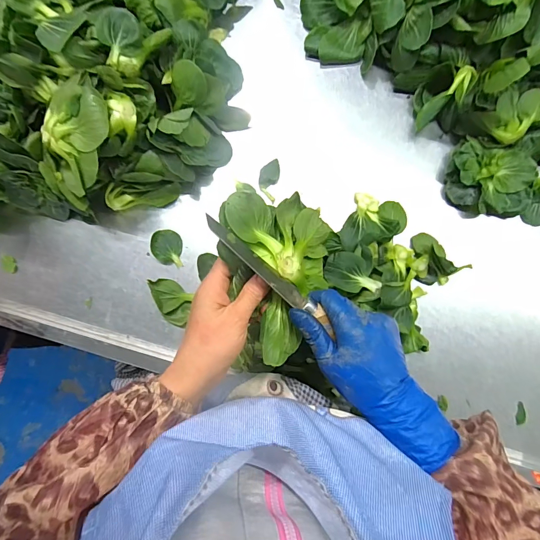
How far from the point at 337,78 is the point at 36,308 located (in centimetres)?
61.6

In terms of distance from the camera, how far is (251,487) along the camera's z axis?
10.07 inches

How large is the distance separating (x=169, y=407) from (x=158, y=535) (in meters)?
0.098

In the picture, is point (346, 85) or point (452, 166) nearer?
point (452, 166)

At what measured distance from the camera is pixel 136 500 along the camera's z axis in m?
0.215

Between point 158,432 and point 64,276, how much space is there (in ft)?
1.015

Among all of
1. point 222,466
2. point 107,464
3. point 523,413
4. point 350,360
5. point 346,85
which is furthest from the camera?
point 346,85

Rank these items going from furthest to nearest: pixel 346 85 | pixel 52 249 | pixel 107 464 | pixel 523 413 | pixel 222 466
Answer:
pixel 346 85 > pixel 52 249 > pixel 523 413 > pixel 107 464 > pixel 222 466

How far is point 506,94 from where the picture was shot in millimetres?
403

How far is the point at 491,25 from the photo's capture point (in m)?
0.403

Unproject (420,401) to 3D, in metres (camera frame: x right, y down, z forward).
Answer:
(0.125, 0.110, 0.303)

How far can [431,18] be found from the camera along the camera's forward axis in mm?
397

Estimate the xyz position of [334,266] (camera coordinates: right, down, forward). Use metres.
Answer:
(0.073, -0.004, 0.411)

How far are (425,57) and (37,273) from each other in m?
0.555

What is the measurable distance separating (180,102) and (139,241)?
0.183 meters

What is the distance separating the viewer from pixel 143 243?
480 mm

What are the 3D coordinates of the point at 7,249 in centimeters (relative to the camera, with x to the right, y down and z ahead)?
(-35.3, -2.7, 48.9)

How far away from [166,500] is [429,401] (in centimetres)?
22.1

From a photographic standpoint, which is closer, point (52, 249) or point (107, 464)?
point (107, 464)

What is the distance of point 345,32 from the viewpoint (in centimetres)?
47.6

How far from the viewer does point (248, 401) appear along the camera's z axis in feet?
0.956

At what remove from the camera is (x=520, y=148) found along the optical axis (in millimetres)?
419

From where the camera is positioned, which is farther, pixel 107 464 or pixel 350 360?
pixel 350 360
